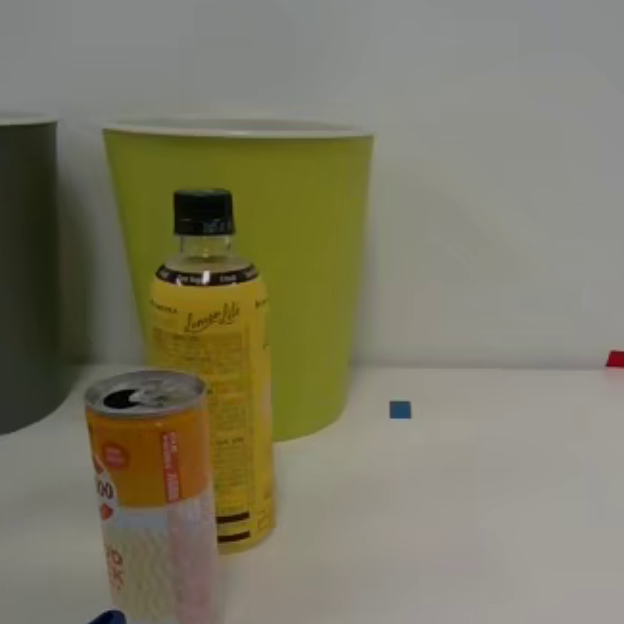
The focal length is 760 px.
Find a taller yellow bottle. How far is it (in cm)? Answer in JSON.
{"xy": [212, 313], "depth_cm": 38.6}
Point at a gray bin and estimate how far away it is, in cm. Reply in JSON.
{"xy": [4, 304], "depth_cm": 54.1}
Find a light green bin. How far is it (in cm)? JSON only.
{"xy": [302, 206], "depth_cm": 50.9}
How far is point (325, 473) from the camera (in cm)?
54.6
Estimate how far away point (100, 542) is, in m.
0.45
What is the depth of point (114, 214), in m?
0.66
